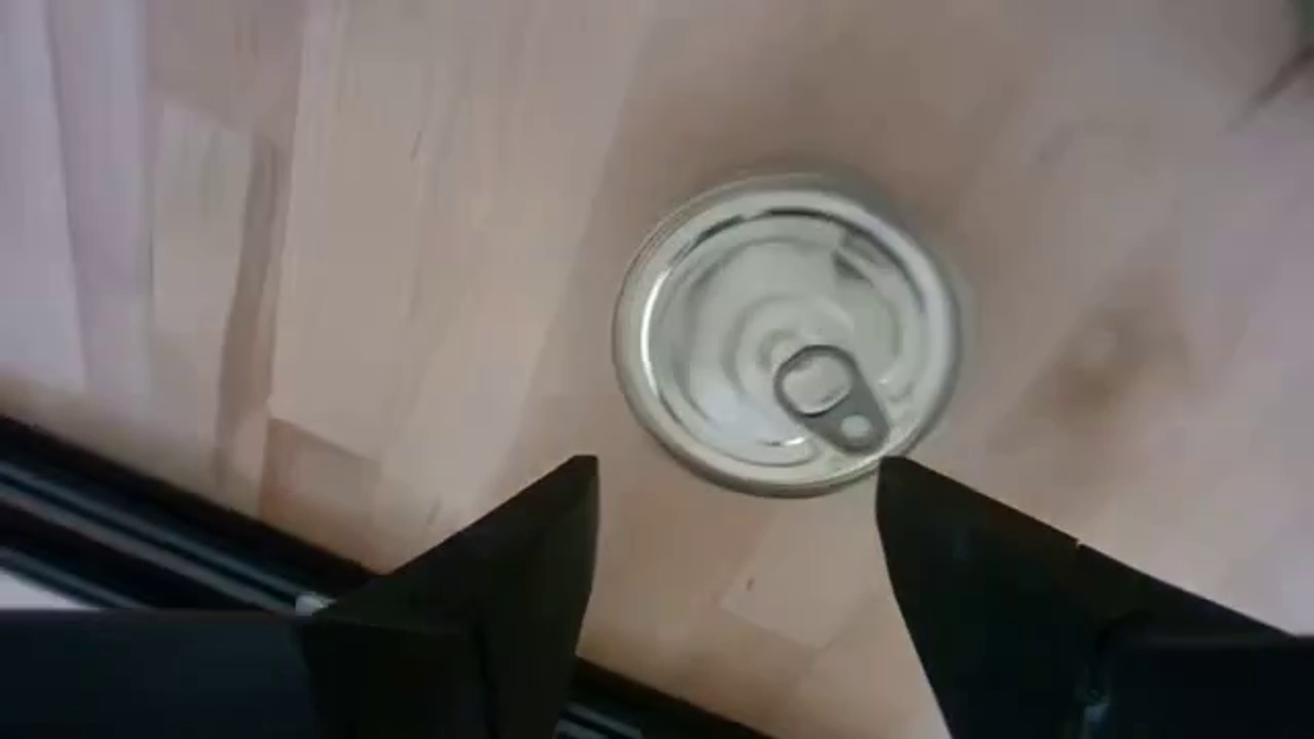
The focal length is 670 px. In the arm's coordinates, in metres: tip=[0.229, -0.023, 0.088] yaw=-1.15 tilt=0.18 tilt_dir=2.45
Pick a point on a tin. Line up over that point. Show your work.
Tin: at (793, 331)
Where the gripper would land: (743, 351)
Offset right in the image ≈ 0.011 m
Offset up in the image ≈ 0.006 m
Image right, in the arm's axes = (cos(yaw), sin(yaw)) = (cos(-1.15), sin(-1.15)) = (0.408, -0.913)
Image up, in the arm's axes = (-sin(yaw), cos(yaw)) = (0.913, 0.408)
Move = offset right × image right + offset up × image up = 0.011 × (0.408, -0.913) + 0.006 × (0.913, 0.408) = (0.010, -0.008) m
Target = tip + move = (0.229, -0.023) + (0.010, -0.008) = (0.239, -0.031) m
Distance to move = √(0.010² + (-0.008)²) = 0.013 m
Lined up already (within 0.02 m)? 0.013 < 0.02, so yes
